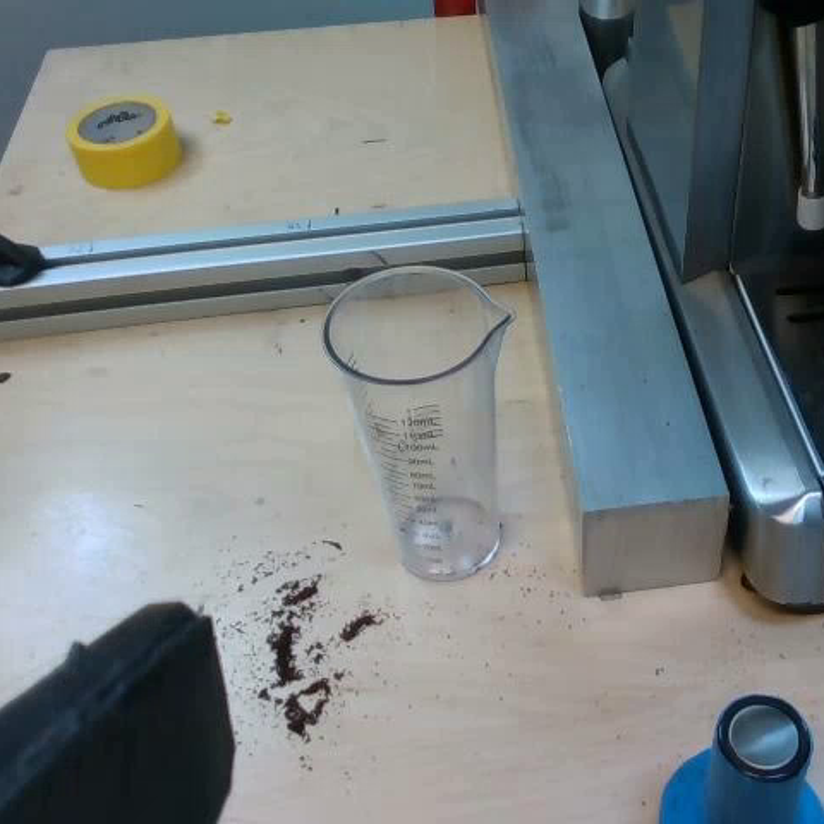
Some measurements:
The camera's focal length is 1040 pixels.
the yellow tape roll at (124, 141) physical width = 2 inches.
